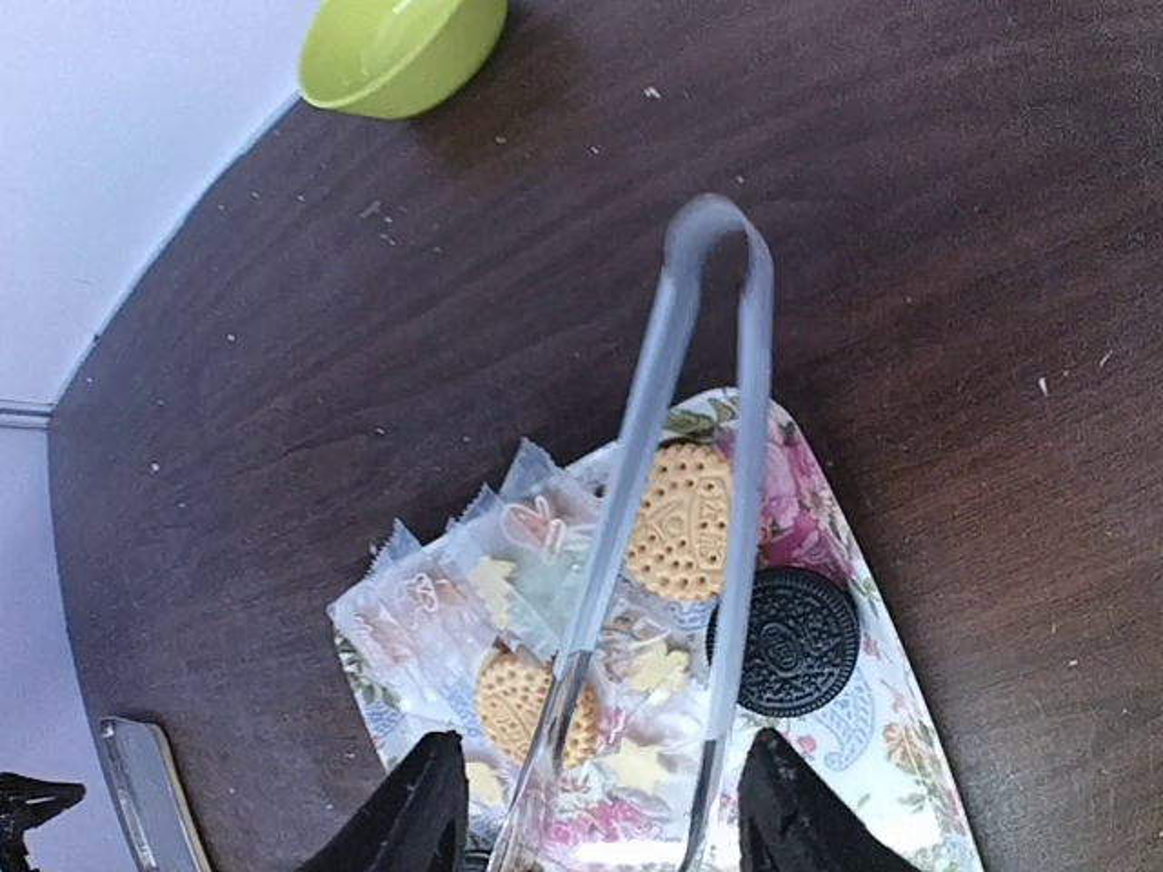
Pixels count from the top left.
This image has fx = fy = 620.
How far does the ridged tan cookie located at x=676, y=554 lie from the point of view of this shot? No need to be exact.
roughly 19 centimetres

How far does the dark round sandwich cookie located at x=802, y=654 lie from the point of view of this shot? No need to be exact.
roughly 17 centimetres

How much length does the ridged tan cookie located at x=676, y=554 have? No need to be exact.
roughly 5 centimetres

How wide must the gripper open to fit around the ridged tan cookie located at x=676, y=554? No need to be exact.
roughly 3 centimetres

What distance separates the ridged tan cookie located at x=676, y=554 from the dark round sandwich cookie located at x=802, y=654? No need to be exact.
roughly 5 centimetres

